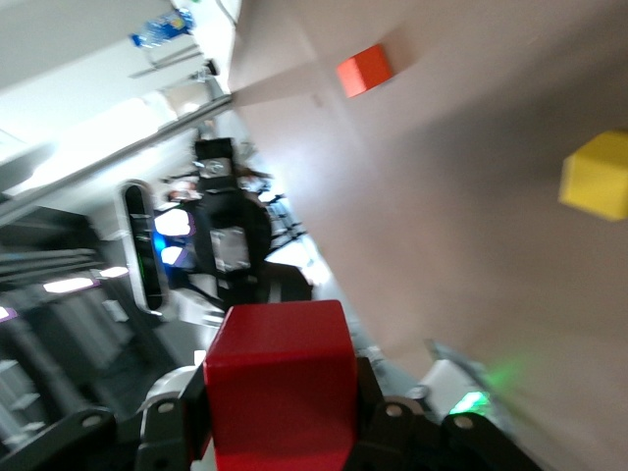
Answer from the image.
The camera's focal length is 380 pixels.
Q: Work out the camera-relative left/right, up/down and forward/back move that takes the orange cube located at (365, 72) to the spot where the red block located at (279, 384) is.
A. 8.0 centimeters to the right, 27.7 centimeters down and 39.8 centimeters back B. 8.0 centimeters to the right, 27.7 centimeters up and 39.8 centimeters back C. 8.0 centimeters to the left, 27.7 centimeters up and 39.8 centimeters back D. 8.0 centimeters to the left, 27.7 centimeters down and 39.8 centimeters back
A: D.
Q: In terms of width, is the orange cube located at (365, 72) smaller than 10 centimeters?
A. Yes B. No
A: A.
